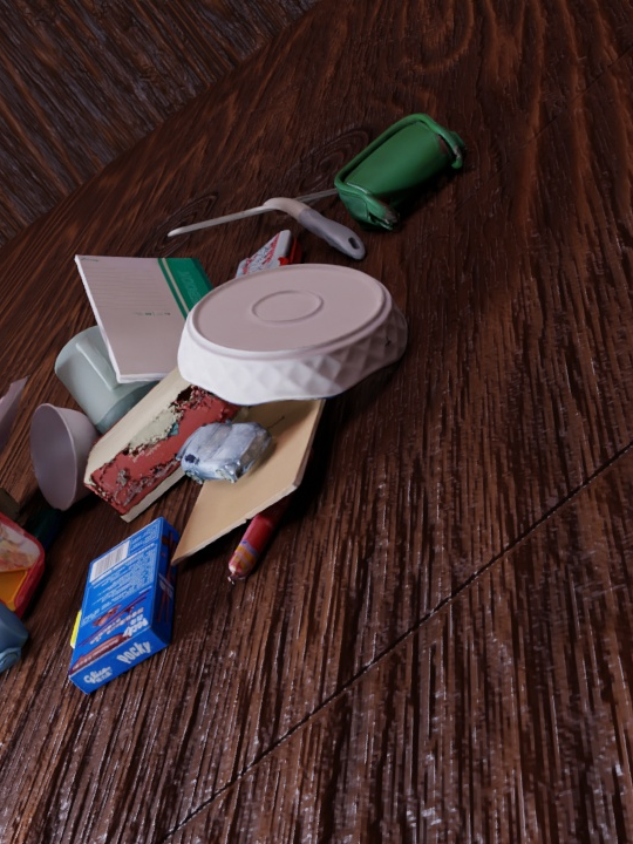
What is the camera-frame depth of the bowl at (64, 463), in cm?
118.0
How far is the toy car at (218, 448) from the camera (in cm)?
93.6
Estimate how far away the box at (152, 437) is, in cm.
104.2
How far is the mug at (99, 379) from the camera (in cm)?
114.1
